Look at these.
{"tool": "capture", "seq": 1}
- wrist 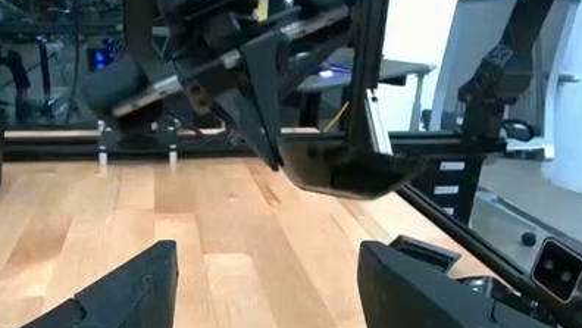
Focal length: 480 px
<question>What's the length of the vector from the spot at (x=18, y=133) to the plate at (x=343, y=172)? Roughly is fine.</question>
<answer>It comes to 671mm.</answer>
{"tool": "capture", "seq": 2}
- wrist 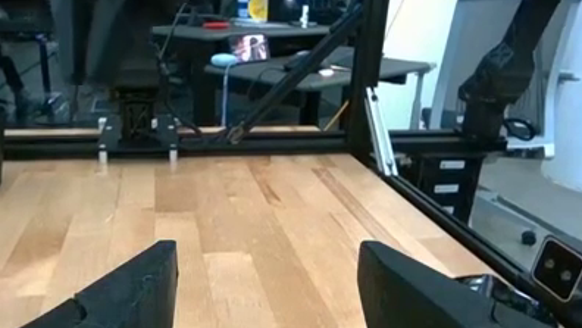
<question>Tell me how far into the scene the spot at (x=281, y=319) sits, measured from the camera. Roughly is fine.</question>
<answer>Approximately 385mm.</answer>
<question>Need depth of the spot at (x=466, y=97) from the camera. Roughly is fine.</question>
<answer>Maybe 838mm.</answer>
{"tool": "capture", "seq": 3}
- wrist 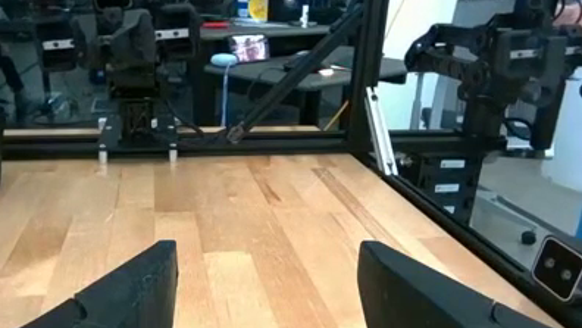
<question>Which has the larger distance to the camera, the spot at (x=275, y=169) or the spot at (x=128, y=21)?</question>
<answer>Looks like the spot at (x=275, y=169).</answer>
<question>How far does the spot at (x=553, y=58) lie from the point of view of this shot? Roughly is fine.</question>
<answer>It's 697mm away.</answer>
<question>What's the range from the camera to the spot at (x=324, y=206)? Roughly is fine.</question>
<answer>616mm.</answer>
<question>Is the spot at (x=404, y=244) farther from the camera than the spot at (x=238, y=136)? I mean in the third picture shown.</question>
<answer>Nope</answer>
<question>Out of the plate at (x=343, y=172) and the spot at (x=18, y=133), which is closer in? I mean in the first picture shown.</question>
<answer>the plate at (x=343, y=172)</answer>
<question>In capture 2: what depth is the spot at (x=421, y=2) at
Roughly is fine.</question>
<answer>2843mm, roughly.</answer>
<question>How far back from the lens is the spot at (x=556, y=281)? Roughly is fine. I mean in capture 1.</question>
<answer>Around 421mm.</answer>
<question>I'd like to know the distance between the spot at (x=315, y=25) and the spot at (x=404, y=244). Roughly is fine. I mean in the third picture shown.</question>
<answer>Best guess: 1299mm.</answer>
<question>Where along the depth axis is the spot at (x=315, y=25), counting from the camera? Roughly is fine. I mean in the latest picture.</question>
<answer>Its depth is about 1700mm.</answer>
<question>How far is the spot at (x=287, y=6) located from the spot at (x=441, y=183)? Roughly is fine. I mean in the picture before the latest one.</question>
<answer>Roughly 1063mm.</answer>
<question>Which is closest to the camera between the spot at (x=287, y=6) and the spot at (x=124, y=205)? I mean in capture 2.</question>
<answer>Closer: the spot at (x=124, y=205)</answer>
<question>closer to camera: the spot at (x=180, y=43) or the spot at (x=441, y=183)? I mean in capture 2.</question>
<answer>That's the spot at (x=441, y=183).</answer>
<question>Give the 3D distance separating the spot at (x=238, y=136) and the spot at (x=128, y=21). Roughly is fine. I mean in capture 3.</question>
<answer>299mm</answer>
